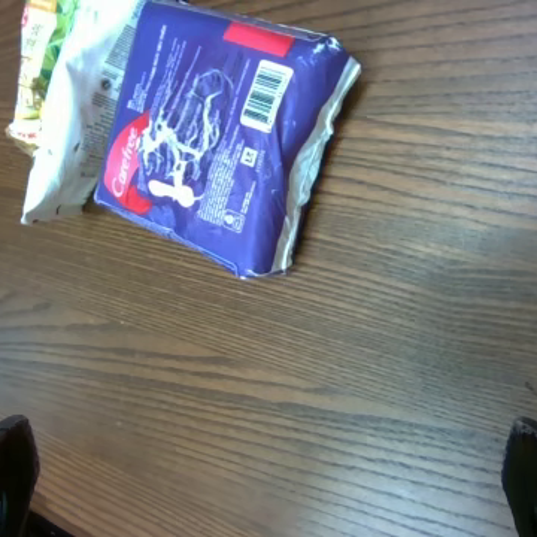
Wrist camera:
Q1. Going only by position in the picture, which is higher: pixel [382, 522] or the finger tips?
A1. the finger tips

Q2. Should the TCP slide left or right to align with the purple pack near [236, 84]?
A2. left

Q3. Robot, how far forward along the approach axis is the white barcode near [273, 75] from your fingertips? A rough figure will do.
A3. 0.18 metres

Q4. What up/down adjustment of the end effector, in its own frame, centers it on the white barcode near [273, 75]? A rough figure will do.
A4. 0.06 metres up

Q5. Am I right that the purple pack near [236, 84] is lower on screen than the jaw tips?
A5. nope

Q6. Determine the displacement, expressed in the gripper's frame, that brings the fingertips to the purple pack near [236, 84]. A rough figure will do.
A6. 0.02 metres left; 0.05 metres up; 0.19 metres forward

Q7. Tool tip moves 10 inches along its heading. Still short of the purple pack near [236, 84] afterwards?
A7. nope

